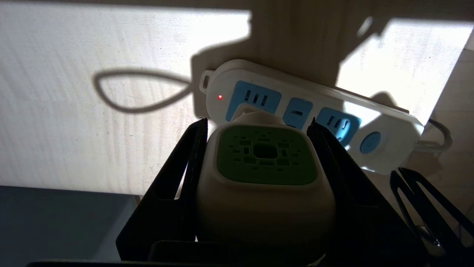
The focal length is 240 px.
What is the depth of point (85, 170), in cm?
26.4
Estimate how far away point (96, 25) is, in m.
0.191
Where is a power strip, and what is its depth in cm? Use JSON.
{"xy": [377, 132], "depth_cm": 19.1}
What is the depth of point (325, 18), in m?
0.182
